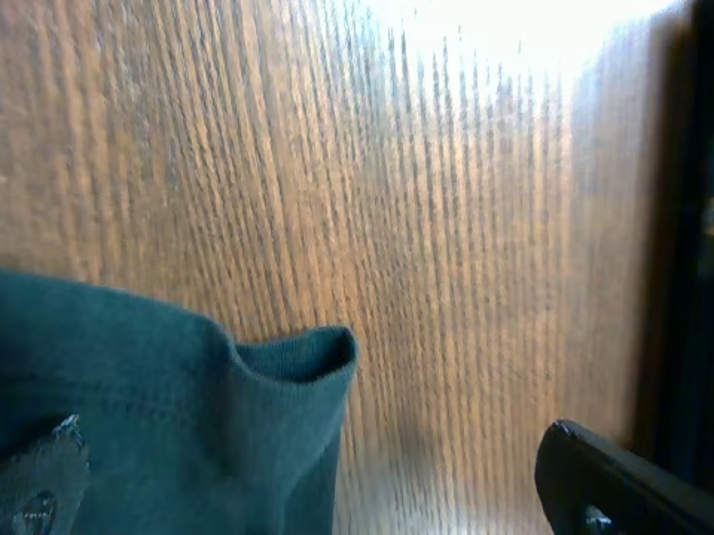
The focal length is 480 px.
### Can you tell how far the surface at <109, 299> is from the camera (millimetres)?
95 millimetres

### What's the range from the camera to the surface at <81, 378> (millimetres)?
97 millimetres

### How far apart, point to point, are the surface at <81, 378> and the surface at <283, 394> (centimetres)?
4.3 centimetres

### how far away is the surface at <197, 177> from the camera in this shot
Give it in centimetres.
9.5 centimetres

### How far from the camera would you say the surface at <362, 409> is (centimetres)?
11.8 centimetres

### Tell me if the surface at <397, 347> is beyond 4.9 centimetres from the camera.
yep

